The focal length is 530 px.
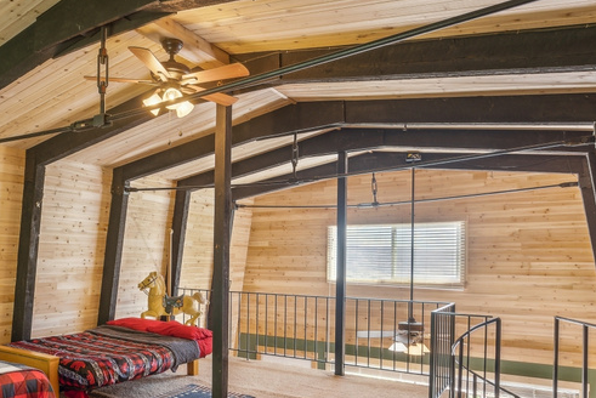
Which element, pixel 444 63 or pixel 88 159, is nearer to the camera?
pixel 444 63

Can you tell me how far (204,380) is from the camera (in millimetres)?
5726

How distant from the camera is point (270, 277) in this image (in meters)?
10.4

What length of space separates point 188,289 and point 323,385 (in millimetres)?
2732

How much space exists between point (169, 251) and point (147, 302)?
0.83m

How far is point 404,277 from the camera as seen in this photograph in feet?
31.5

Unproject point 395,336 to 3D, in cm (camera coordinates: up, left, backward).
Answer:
(-180, -117, -707)

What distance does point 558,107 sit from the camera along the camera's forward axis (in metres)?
4.54

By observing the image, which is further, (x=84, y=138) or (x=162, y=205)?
(x=162, y=205)

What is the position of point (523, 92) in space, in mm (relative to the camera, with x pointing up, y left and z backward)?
(779, -1659, -4719)

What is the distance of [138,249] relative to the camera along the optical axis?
7.07 metres

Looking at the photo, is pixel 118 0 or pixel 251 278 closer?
pixel 118 0

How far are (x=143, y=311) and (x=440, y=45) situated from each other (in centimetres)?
506

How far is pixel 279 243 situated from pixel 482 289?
137 inches

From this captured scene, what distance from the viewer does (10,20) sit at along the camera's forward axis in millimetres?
3365

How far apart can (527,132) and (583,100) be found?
1.26m

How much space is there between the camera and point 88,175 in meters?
6.25

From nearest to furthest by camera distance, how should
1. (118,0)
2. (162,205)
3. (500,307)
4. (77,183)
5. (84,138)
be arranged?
1. (118,0)
2. (84,138)
3. (77,183)
4. (162,205)
5. (500,307)

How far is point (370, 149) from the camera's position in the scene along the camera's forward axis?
23.0ft

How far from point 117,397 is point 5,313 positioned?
5.43 ft

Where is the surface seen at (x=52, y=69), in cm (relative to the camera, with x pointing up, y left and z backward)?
(104, 199, -410)

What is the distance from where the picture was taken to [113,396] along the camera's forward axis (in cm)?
475

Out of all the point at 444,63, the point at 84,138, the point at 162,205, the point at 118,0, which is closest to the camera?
the point at 118,0
